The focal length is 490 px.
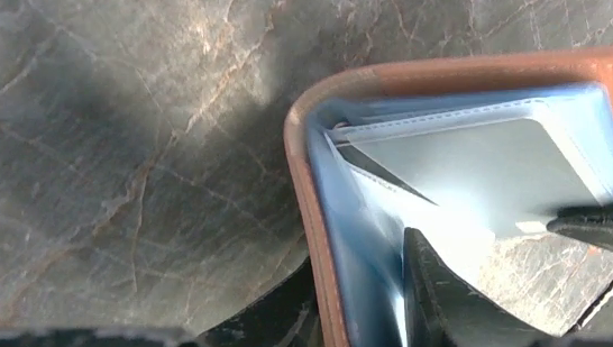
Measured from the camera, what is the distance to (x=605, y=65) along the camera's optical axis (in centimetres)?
8.3

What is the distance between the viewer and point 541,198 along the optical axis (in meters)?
0.129

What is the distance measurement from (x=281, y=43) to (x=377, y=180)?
45 millimetres

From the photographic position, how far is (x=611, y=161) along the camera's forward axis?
10.4 centimetres

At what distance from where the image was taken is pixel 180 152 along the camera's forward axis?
0.123 m

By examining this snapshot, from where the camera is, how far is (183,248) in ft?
0.431

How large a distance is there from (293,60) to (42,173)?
0.206ft

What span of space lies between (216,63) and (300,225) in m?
0.053

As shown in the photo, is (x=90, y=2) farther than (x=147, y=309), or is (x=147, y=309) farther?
(x=147, y=309)

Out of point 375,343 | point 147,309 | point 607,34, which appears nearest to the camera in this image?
point 375,343

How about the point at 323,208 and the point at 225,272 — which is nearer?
the point at 323,208

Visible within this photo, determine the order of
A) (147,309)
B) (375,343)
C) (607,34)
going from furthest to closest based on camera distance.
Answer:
(607,34)
(147,309)
(375,343)

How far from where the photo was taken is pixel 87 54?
10.8cm

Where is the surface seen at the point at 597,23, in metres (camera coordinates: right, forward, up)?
(0.123, 0.189, 0.064)

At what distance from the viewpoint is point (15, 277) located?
0.115 metres

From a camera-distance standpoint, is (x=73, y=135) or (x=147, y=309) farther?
(x=147, y=309)

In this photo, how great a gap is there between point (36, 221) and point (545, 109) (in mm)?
109

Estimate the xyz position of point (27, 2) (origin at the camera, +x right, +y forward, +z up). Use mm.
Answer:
(-52, 101, 32)

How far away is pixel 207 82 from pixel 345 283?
0.058m

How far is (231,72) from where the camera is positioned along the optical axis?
12.3 cm

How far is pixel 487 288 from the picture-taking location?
0.675ft

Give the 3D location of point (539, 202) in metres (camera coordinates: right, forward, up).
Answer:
(0.068, 0.133, -0.009)

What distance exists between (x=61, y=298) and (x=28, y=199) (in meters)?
0.025
